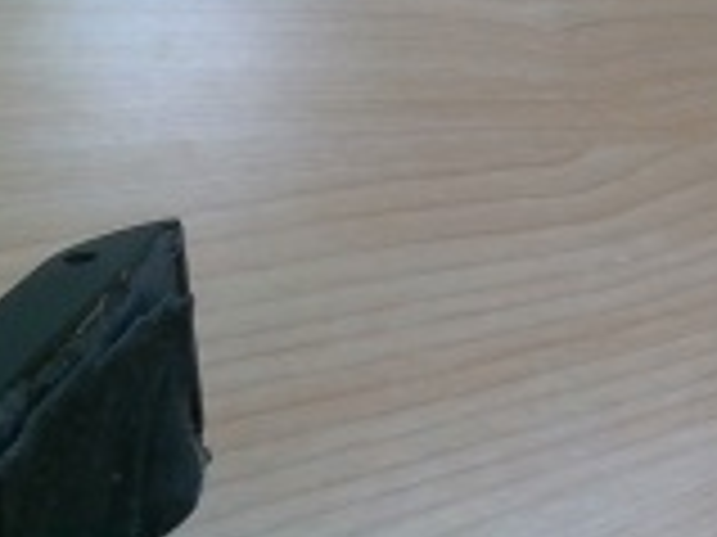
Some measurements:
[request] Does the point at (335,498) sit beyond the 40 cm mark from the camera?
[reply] no
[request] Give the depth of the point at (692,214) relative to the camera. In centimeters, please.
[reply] 22.6 cm
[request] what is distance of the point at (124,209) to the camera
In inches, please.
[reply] 7.6 in
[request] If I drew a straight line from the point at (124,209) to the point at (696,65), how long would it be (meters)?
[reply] 0.170 m
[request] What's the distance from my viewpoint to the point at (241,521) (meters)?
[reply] 0.153 m
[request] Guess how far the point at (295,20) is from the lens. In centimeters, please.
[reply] 24.5 cm
